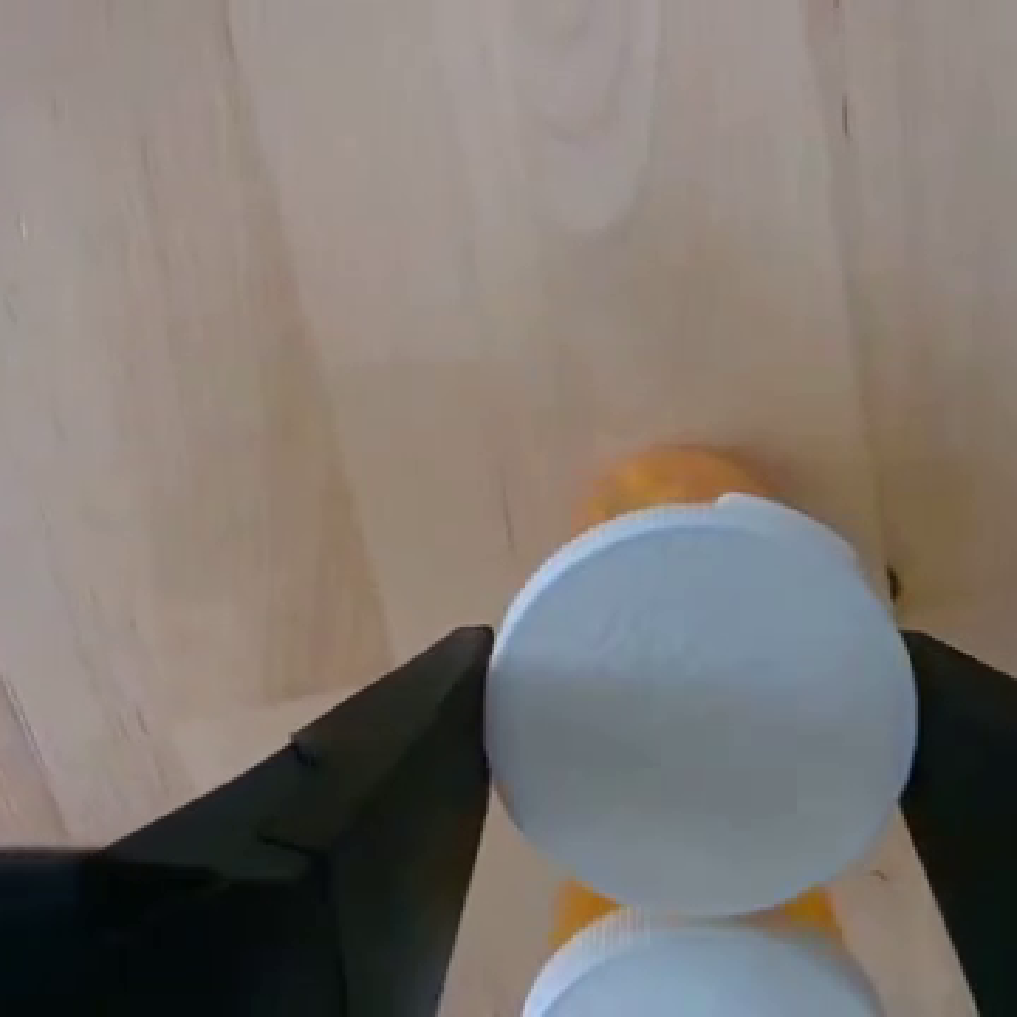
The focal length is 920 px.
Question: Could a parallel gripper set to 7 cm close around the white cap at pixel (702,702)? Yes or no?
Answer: Yes

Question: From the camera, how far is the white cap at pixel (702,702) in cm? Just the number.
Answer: 8.8

